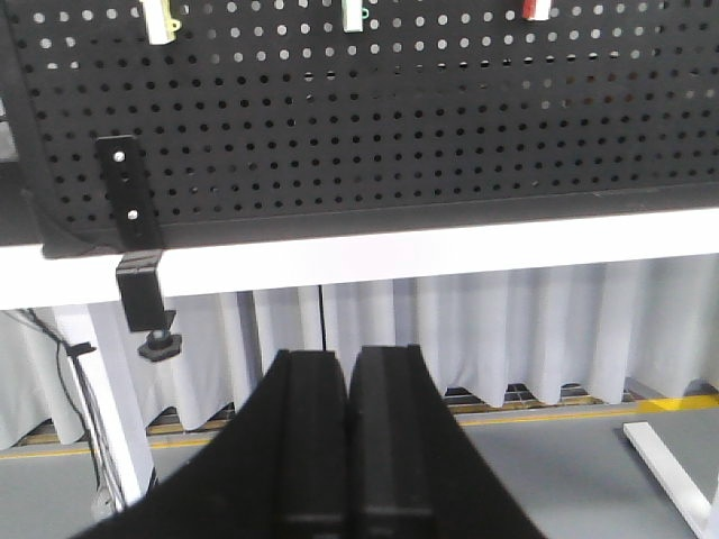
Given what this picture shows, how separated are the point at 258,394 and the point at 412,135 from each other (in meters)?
0.348

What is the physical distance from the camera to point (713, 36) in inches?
16.07

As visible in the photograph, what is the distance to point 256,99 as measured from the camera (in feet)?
1.313

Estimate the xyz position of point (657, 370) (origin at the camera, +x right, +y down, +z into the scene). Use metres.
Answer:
(0.819, 0.327, 1.468)

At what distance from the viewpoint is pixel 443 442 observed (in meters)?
0.084

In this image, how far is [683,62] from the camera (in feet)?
1.358

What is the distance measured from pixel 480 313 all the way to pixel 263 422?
4.307 ft

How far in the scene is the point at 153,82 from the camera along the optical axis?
0.391m

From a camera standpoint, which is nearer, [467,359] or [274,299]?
[274,299]

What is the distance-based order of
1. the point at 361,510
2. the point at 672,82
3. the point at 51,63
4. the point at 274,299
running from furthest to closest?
1. the point at 274,299
2. the point at 672,82
3. the point at 51,63
4. the point at 361,510

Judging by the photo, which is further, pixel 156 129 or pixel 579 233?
pixel 579 233

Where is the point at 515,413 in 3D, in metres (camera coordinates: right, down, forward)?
(0.434, 0.433, 1.434)

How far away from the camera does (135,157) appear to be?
0.411 metres

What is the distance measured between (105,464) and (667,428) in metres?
1.298

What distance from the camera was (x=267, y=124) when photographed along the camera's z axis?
1.352 ft

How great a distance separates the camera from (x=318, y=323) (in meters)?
1.281

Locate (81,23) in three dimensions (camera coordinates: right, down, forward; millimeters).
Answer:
(-178, -150, 372)

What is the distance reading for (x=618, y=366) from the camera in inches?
55.49

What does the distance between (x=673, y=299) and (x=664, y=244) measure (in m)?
1.080

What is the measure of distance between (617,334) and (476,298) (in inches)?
14.42

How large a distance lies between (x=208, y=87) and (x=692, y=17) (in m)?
0.353

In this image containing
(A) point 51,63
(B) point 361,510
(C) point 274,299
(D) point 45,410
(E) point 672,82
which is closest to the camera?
(B) point 361,510

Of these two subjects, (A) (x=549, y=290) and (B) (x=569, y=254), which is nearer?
(B) (x=569, y=254)
